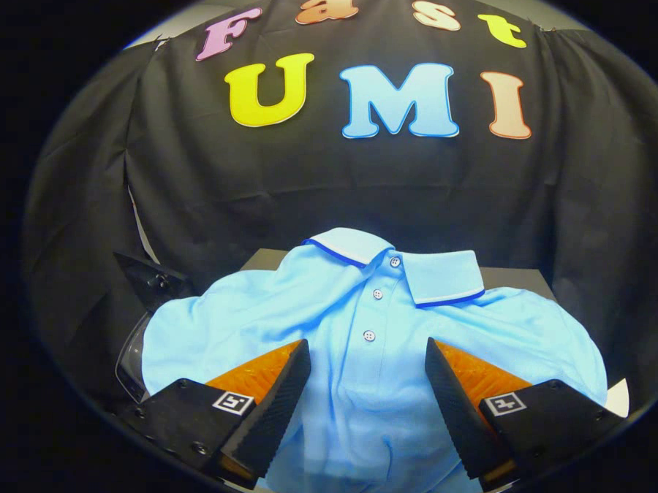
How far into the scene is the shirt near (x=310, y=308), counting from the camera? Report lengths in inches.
6.3
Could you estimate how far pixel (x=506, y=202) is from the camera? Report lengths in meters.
0.581
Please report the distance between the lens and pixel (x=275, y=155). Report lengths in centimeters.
71.9
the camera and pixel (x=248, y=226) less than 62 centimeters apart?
No
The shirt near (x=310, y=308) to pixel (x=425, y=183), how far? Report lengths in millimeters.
628
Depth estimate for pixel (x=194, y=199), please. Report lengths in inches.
30.7
